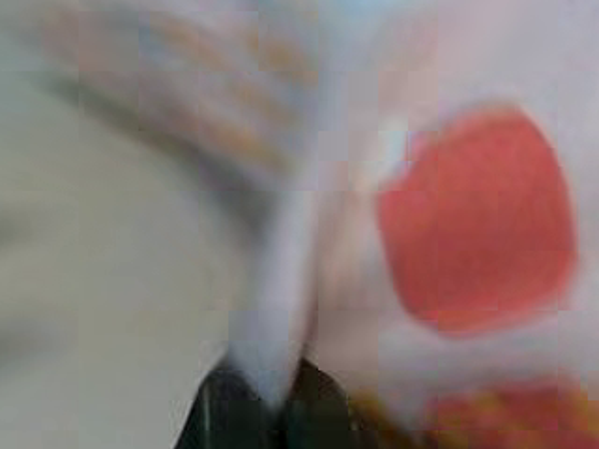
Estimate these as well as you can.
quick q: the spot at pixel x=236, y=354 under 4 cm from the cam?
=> no
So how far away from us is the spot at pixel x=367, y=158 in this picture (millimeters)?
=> 105 mm, roughly.
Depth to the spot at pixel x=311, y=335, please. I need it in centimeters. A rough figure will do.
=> 9 cm or so.
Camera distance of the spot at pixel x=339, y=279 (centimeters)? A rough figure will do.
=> 10 cm.
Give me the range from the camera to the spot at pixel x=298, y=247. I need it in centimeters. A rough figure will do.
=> It's 9 cm away.
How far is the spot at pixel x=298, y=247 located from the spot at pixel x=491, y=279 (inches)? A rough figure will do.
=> ~1 in
